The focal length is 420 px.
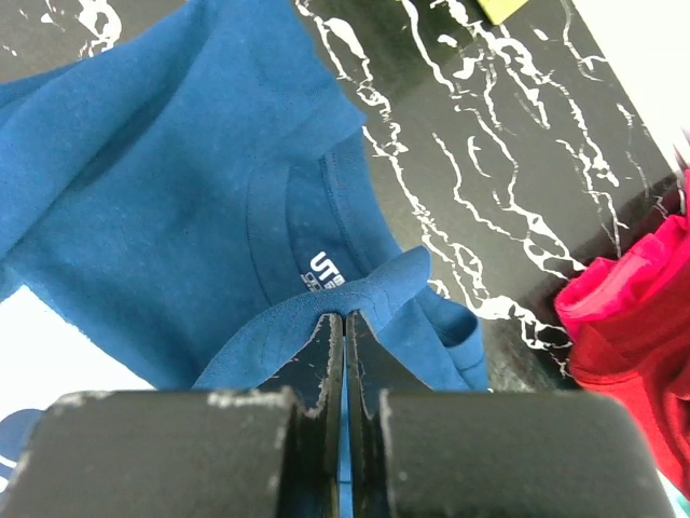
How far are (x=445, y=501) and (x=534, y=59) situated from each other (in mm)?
309

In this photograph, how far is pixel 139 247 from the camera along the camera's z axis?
0.206 meters

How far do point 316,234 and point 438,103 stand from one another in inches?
4.36

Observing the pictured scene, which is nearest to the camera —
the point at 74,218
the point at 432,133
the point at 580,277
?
the point at 74,218

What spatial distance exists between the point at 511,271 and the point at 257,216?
16.6 cm

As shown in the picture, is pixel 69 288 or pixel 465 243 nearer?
pixel 69 288

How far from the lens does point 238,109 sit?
19.0 centimetres

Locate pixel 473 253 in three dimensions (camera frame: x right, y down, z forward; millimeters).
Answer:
(79, -7, 267)

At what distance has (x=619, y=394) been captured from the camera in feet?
0.794

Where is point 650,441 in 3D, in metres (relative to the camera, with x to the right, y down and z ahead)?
(0.188, 0.111, 0.260)

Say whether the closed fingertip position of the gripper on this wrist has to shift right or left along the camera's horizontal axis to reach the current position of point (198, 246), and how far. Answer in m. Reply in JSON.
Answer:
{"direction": "left", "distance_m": 0.076}

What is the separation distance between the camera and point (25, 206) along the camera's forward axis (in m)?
0.174

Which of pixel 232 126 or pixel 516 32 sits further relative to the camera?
pixel 516 32

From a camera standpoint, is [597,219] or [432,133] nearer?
[432,133]

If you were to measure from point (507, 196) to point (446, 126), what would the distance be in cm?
6.0

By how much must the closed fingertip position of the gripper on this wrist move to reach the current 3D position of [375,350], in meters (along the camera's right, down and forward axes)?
(0.008, 0.002, -0.046)

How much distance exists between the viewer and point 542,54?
0.904 ft

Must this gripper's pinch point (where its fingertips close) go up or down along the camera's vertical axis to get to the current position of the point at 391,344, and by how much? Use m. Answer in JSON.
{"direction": "down", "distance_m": 0.029}

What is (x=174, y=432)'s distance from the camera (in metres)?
0.032

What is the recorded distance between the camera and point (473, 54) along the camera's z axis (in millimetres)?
261

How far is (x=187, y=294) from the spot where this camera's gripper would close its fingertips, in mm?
107

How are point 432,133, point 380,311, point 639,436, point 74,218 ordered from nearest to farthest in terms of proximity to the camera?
point 639,436
point 380,311
point 74,218
point 432,133

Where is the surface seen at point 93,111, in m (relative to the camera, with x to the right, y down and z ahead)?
(-0.107, -0.064, 0.175)

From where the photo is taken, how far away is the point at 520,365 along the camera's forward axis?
0.923 ft

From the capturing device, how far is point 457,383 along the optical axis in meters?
0.246

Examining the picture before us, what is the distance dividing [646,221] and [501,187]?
0.414 feet

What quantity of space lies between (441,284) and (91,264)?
7.53 inches
